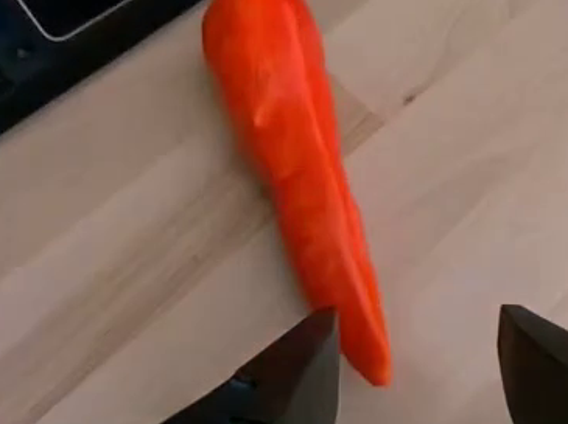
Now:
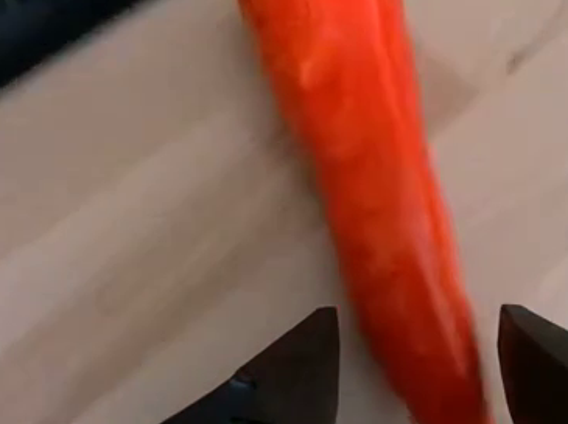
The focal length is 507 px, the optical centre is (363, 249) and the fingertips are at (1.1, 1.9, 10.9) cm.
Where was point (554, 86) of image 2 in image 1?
[438, 115]
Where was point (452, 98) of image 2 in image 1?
[364, 126]
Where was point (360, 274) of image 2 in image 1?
[299, 257]
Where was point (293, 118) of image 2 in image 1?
[249, 151]
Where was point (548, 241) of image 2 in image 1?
[433, 226]
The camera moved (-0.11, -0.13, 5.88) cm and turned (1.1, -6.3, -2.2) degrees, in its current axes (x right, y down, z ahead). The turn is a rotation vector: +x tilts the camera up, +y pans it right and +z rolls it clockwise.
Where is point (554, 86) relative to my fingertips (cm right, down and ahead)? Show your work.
In image 1: (438, 115)
Lens distortion: small
Corrected for the turn = (438, 115) rotated by (-1.1, 6.3, 2.2) degrees = (501, 126)
Shift in x = 501 − 554 = -53 px
Pixels from centre = 501 − 363 = 138 px
Depth = (focal length × move right − pixels from centre × move ahead) / shift = (507 × (-0.11) − 138 × 5.88) / (-53) = (-55.77 − 811.44) / (-53) = -867.21 / (-53) = 16.4 cm
Right of the camera = (x − centre x) × depth / focal length = (554 − 363) × 16.4 / 507 = 6.2 cm
Down from the camera = (y − centre y) × depth / focal length = (86 − 249) × 16.4 / 507 = -5.3 cm
From the fingertips = (right, down, depth) − fingertips = (6.2, -5.3, 16.4) − (1.1, 1.9, 10.9) = (5.1, -7.2, 5.5) cm
Between the fingers? no
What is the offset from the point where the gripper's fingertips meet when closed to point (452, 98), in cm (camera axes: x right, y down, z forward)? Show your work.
In image 1: (364, 126)
Lens distortion: small
Corrected for the turn = (364, 126) rotated by (-1.1, 6.3, 2.2) degrees = (424, 137)
Shift in y = 137 − 98 = 39 px
Pixels from centre = 137 − 249 = -112 px
Depth = (focal length × move down − pixels from centre × move ahead) / shift = (507 × (-0.13) − (-112) × 5.88) / 39 = (-65.91 − (-658.56)) / 39 = 592.65 / 39 = 15.2 cm
Right of the camera = (x − centre x) × depth / focal length = (452 − 363) × 15.2 / 507 = 2.7 cm
Down from the camera = (y − centre y) × depth / focal length = (98 − 249) × 15.2 / 507 = -4.5 cm
From the fingertips = (right, down, depth) − fingertips = (2.7, -4.5, 15.2) − (1.1, 1.9, 10.9) = (1.6, -6.4, 4.3) cm
Between the fingers? no
